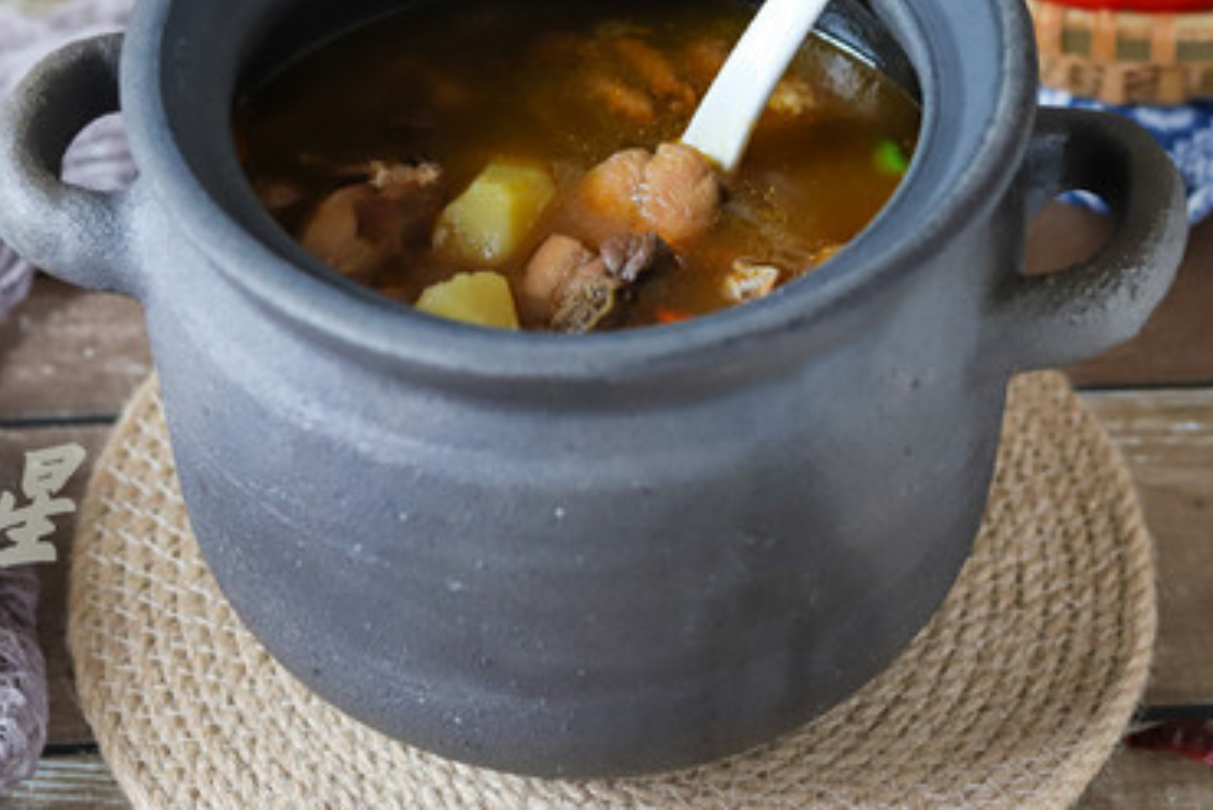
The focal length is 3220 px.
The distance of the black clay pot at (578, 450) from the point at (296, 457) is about 6.4cm.
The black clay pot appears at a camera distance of 67.0cm.
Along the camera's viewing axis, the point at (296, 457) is 69.0cm out.
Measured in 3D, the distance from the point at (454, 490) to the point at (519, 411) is 2.4cm.
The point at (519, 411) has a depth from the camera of 66.8cm.
